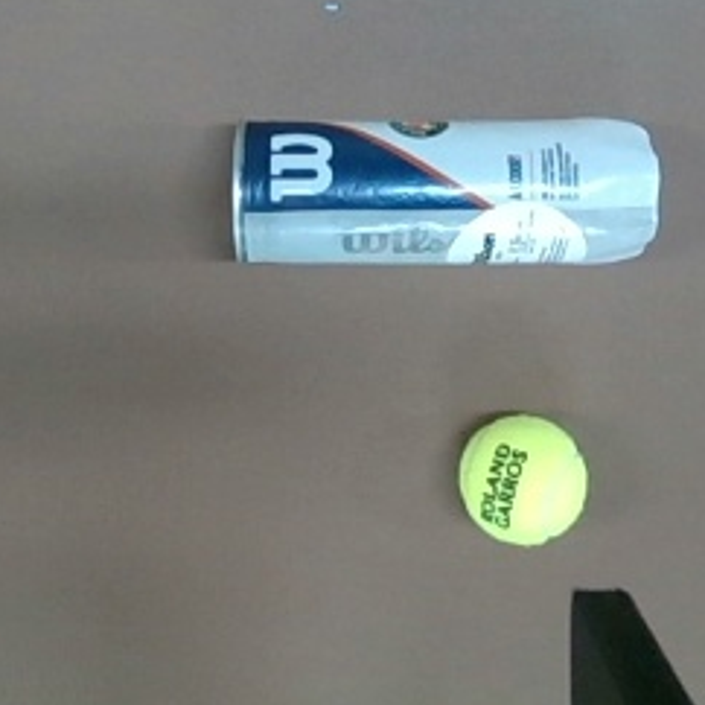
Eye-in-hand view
<question>If the tennis ball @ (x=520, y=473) were pushed a little toward the right edge of the frame, would it get farther from the centre?</question>
<answer>yes</answer>
<question>For someone behind the camera facing the same way, is the tennis ball on their left-hand side?</question>
<answer>no</answer>
